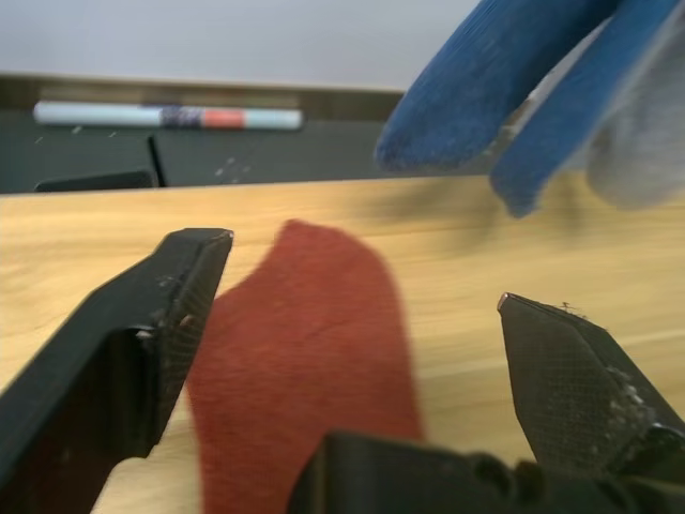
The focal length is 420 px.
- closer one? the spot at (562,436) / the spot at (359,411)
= spot at (562,436)
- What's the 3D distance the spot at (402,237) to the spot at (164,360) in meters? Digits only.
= 0.13
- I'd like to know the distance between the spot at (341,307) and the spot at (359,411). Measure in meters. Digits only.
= 0.04
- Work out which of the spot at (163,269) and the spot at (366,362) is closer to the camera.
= spot at (163,269)
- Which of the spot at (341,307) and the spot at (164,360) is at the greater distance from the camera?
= spot at (341,307)
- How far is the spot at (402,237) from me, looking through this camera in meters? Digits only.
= 0.18
